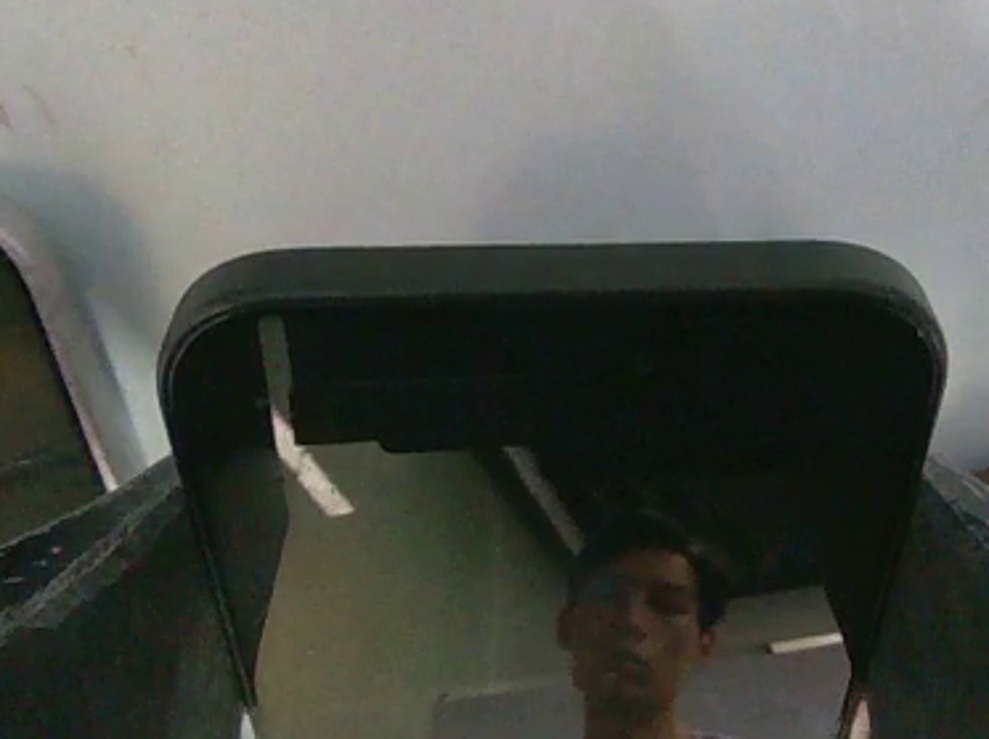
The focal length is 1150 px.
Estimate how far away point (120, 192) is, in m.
0.135
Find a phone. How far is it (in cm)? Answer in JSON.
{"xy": [555, 456], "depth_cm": 10.7}
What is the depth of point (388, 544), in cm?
11.2
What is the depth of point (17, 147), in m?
0.132
